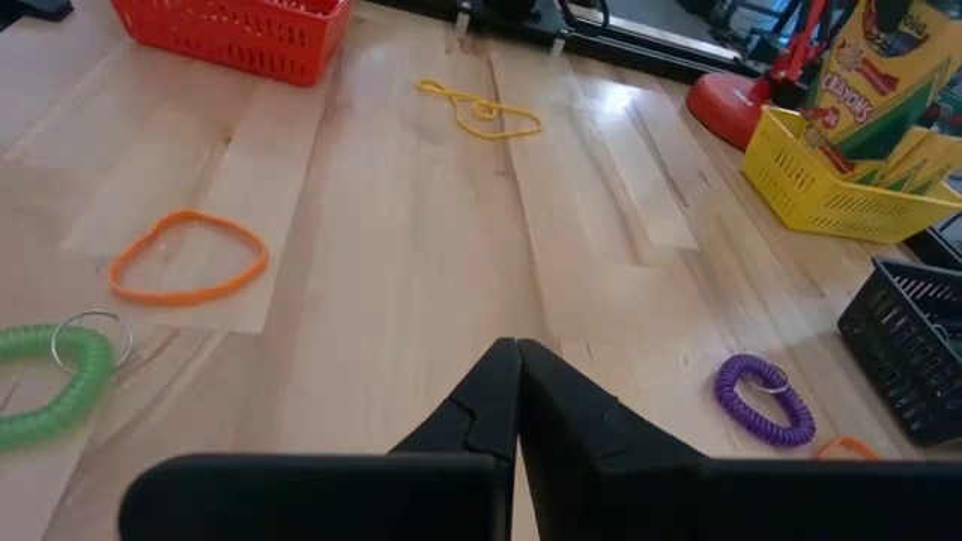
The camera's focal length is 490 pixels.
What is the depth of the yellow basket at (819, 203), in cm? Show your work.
Physical size: about 15.6 cm
Opposite edges: (747, 148), (919, 231)
Apparent size = sqrt((919 - 747)^2 + (231 - 148)^2) = 191 px
Depth = focal length * physical size / apparent size = 490 * 15.6 / 191 = 40.0 cm
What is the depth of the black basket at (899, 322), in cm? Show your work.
Physical size: about 9.8 cm
Opposite edges: (900, 262), (900, 423)
Apparent size = 423 - 262 = 161 px
Depth = focal length * physical size / apparent size = 490 * 9.8 / 161 = 29.8 cm
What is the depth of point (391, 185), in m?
0.303
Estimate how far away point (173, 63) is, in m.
0.328
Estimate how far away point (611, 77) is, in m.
0.535
